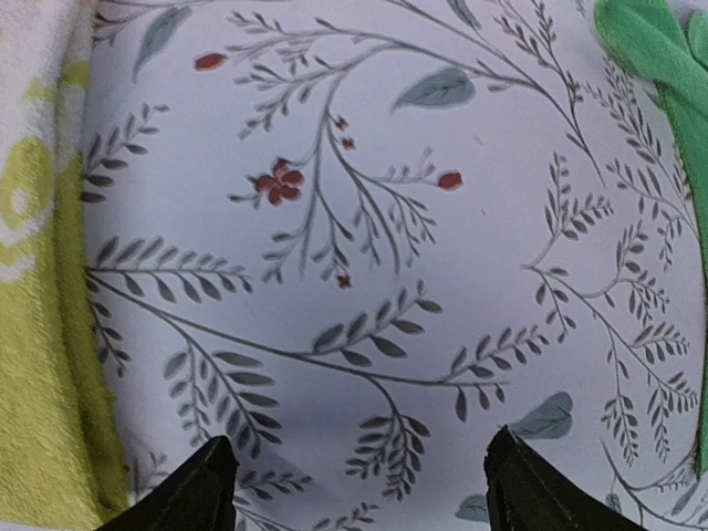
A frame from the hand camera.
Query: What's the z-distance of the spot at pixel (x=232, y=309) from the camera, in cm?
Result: 9.8 cm
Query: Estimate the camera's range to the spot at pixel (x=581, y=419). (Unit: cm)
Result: 11.5 cm
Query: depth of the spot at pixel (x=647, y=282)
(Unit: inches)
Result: 4.9 in
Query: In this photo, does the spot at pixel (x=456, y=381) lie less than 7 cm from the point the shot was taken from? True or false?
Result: false
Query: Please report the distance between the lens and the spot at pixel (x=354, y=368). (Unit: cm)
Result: 10.3 cm
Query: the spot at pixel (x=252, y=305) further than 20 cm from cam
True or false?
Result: false
